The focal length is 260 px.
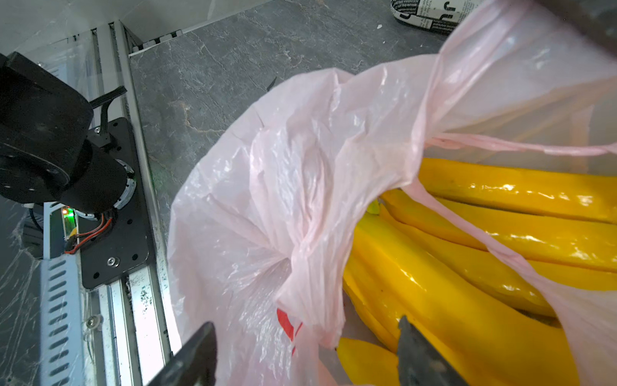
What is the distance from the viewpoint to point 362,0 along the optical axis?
1.372 feet

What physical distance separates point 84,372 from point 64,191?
0.505 feet

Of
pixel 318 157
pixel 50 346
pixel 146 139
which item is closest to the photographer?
pixel 318 157

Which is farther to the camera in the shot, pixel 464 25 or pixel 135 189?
pixel 135 189

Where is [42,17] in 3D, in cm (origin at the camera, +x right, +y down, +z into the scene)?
(-42.1, -26.0, 40.4)

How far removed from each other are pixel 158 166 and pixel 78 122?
10.7cm

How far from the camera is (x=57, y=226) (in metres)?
0.299

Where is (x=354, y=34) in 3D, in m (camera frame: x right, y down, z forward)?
(0.070, -0.227, 0.388)

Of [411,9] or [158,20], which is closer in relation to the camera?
[411,9]

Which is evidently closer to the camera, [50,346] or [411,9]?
[50,346]

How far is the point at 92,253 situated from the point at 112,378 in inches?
4.54

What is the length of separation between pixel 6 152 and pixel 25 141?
0.013 metres

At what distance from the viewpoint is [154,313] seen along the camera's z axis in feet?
0.841

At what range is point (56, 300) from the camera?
0.873ft

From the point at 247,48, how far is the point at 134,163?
22.6 cm

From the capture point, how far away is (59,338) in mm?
252

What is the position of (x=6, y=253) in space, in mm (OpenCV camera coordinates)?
(-334, 62, 289)

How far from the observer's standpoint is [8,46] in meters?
0.417

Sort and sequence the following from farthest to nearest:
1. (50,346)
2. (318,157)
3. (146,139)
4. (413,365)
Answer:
1. (146,139)
2. (50,346)
3. (318,157)
4. (413,365)

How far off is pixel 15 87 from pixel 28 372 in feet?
0.779

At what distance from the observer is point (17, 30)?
40.6cm

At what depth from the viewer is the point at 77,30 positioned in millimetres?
432

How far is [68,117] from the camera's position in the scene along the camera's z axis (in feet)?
0.685
